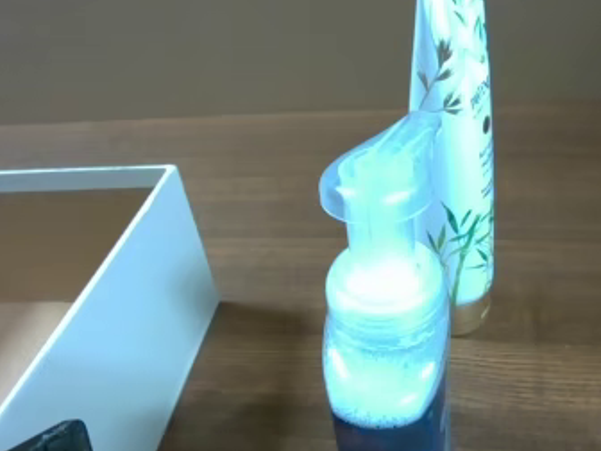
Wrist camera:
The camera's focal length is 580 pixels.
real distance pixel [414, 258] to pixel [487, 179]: 11.1 cm
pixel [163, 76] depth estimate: 64.1 cm
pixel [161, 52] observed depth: 62.4 cm
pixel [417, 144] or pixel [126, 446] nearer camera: pixel [417, 144]
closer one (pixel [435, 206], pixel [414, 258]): pixel [414, 258]
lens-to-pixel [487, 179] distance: 27.2 cm
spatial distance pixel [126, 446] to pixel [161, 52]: 44.8 cm
